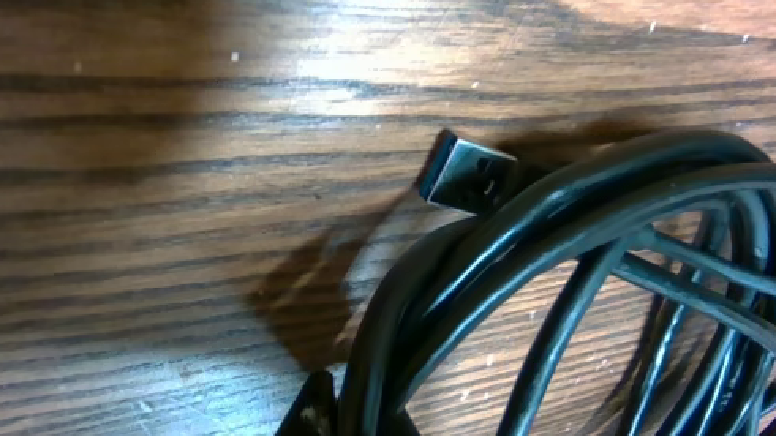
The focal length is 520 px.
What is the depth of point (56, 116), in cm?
6.4
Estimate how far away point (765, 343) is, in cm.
12.6
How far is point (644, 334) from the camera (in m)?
0.13
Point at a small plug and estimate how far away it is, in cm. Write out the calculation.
Position in the image: (467, 176)
Edges: (456, 209), (482, 146)
Apparent size = √((482 − 456)² + (209 − 146)²) = 68 px
True size ≈ 1.2 cm
Distance from the camera = focal length × true size / apparent size = 520 × 1.2 / 68 = 9.2 cm
